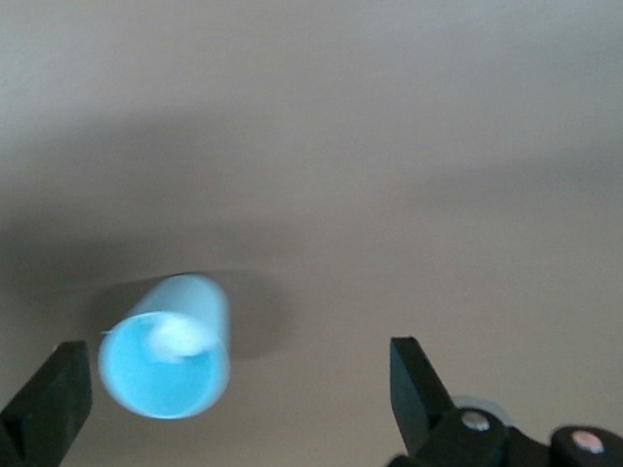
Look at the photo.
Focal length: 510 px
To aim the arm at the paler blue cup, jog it 2.7 inches left and 4.4 inches down.
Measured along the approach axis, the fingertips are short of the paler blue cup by 7.5 inches.
